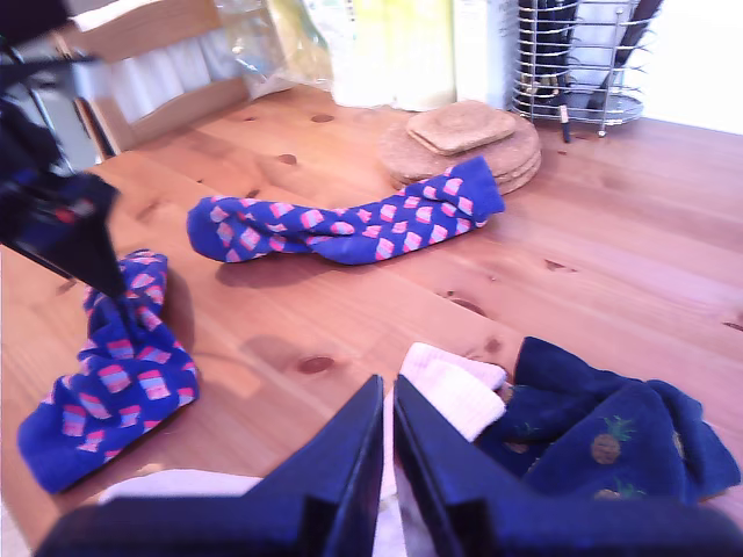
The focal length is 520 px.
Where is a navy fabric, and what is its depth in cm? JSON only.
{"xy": [230, 229], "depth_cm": 48.4}
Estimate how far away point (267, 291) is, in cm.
47.5
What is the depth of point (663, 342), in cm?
37.9
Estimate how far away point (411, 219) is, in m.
0.506
